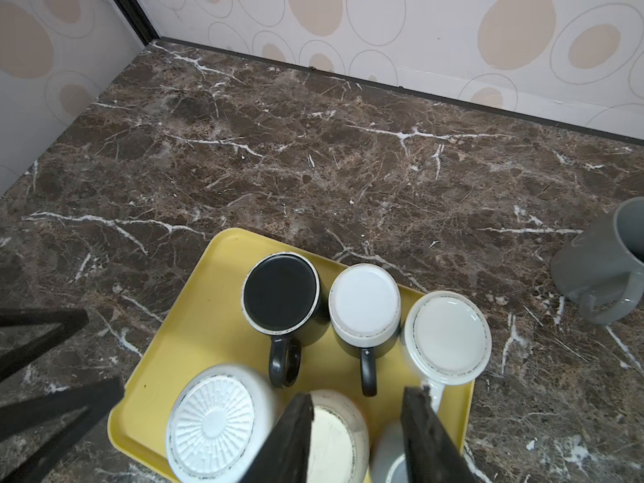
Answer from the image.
If a vertical line through the gripper splits the frame and I delete the piece holding the handle at x=284, y=348, is it the left or right piece that gets deleted? Left.
Which side should I shove the mug at x=643, y=247 from, right or left, so it slides out of the frame across the closer side edge? Left.
If you flipped this picture across its horizontal axis, on which side of the mug at x=643, y=247 would the handle at x=284, y=348 be: left or right? Left.
